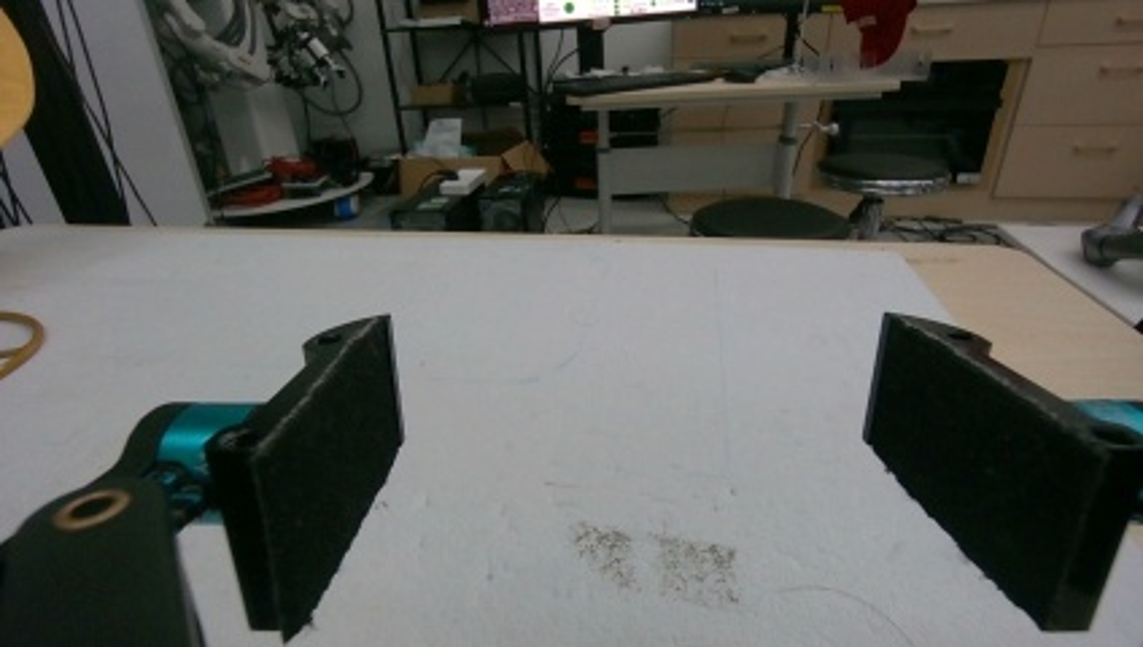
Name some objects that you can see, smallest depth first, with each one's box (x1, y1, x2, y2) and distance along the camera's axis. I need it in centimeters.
white desk: [0, 226, 1143, 647], 23.4 cm
black round stool: [690, 197, 852, 240], 123.8 cm
black round stool: [817, 154, 949, 240], 142.7 cm
black keyboard: [553, 70, 717, 97], 144.9 cm
white desk: [569, 73, 900, 235], 188.9 cm
wooden drawer cabinet: [1016, 43, 1143, 124], 208.2 cm
wooden drawer cabinet: [995, 127, 1143, 199], 220.3 cm
wooden drawer cabinet: [671, 16, 828, 67], 229.2 cm
cardboard box: [399, 129, 550, 197], 264.5 cm
red object: [224, 183, 283, 208], 272.8 cm
red object: [267, 156, 321, 183], 276.9 cm
cardboard box: [410, 84, 466, 105], 296.7 cm
black metal shelf: [375, 0, 545, 154], 309.8 cm

